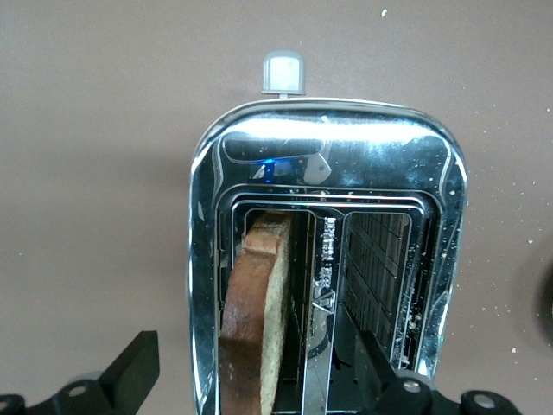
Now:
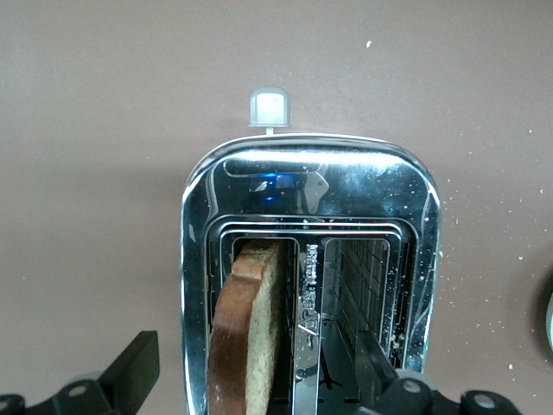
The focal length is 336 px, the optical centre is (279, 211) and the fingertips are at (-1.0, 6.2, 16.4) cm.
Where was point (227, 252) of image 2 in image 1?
[239, 224]
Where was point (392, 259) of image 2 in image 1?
[414, 235]
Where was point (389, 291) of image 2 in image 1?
[408, 269]
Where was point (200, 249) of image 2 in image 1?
[210, 221]
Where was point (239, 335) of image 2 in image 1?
[255, 311]
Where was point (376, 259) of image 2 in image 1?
[393, 236]
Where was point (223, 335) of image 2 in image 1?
[237, 311]
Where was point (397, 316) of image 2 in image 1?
[414, 296]
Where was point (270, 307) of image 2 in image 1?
[282, 284]
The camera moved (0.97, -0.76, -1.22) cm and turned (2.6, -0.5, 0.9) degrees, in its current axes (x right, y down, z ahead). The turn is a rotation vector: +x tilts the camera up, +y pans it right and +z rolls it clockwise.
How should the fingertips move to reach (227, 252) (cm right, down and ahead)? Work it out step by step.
Same point in image 1: (239, 224)
Lens distortion: small
With the camera's turn undone = (239, 224) rotated by (-2.6, 0.5, -0.9) degrees = (242, 240)
Disparity in x = 242 − 227 = 15 px
Pixels from centre = 242 − 279 = -37 px
Depth = (focal length × move right − pixels from centre × move ahead) ÷ disparity = (336 × 0.97 − (-37) × (-1.22)) ÷ 15 = (325.92 − 45.14) ÷ 15 = 280.78 ÷ 15 = 18.7 cm
Right of the camera = (x − centre x) × depth ÷ focal length = (227 − 279) × 18.7 ÷ 336 = -2.9 cm
Down from the camera = (y − centre y) × depth ÷ focal length = (252 − 211) × 18.7 ÷ 336 = 2.3 cm
From the fingertips = (right, down, depth) − fingertips = (-2.9, 2.3, 18.7) − (-1.0, 6.2, 16.4) = (-1.9, -3.9, 2.3) cm
Is that point where the fingertips would close? no
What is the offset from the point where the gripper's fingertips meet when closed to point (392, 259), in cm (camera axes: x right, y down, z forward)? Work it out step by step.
Same point in image 1: (414, 235)
Lens distortion: small
With the camera's turn undone = (414, 235) rotated by (-2.6, 0.5, -0.9) degrees = (418, 248)
Disparity in x = 418 − 392 = 26 px
Pixels from centre = 418 − 279 = 139 px
Depth = (focal length × move right − pixels from centre × move ahead) ÷ disparity = (336 × 0.97 − 139 × (-1.22)) ÷ 26 = (325.92 − (-169.58)) ÷ 26 = 495.5 ÷ 26 = 19.1 cm
Right of the camera = (x − centre x) × depth ÷ focal length = (392 − 279) × 19.1 ÷ 336 = 6.4 cm
Down from the camera = (y − centre y) × depth ÷ focal length = (259 − 211) × 19.1 ÷ 336 = 2.7 cm
From the fingertips = (right, down, depth) − fingertips = (6.4, 2.7, 19.1) − (-1.0, 6.2, 16.4) = (7.4, -3.5, 2.7) cm
Is that point where the fingertips would close? no
